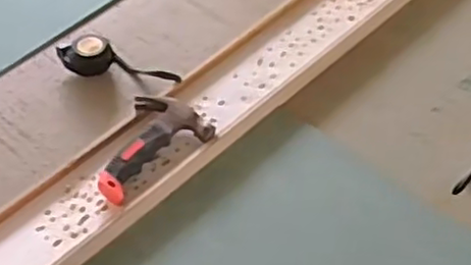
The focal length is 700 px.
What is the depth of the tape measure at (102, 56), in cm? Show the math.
Edge pixels: (63, 67), (179, 74)
True size ≈ 15.9 cm
Apparent size = sqrt((179 - 63)^2 + (74 - 67)^2) = 116 px
Depth = focal length * true size / apparent size = 700 * 15.9 / 116 = 95.9 cm
